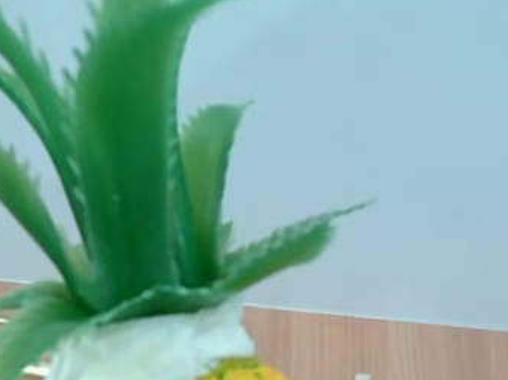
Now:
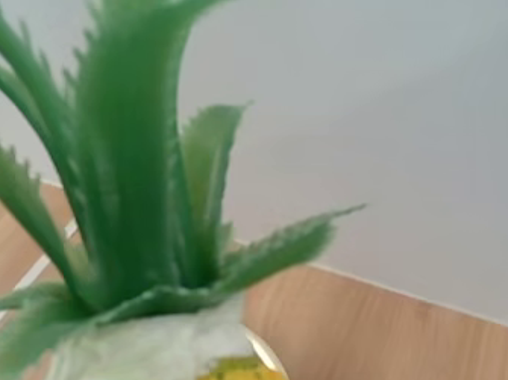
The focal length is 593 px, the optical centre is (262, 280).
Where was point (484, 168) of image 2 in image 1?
[246, 174]
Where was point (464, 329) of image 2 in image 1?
[274, 323]
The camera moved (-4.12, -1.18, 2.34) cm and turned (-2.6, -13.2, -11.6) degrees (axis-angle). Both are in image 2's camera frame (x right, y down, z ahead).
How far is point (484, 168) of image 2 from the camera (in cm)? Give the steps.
Match in image 1: (246, 174)
Lens distortion: small
Corrected for the turn = (246, 174) rotated by (2.6, 13.2, 11.6) degrees = (409, 156)
Disparity in x = 409 - 484 = -75 px
Pixels from centre = 409 - 262 = 147 px
Depth = (focal length · move right - pixels from centre · move ahead) / disparity = (593 · (-4.12) - 147 · 2.34) / (-75) = (-2443.16 - 343.98) / (-75) = -2787.14 / (-75) = 37.2 cm
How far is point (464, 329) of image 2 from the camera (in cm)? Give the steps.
Match in image 1: (274, 323)
Lens distortion: small
Corrected for the turn = (274, 323) rotated by (2.6, 13.2, 11.6) degrees = (406, 313)
Disparity in x = 406 - 464 = -58 px
Pixels from centre = 406 - 262 = 144 px
Depth = (focal length · move right - pixels from centre · move ahead) / disparity = (593 · (-4.12) - 144 · 2.34) / (-58) = (-2443.16 - 336.96) / (-58) = -2780.12 / (-58) = 47.9 cm
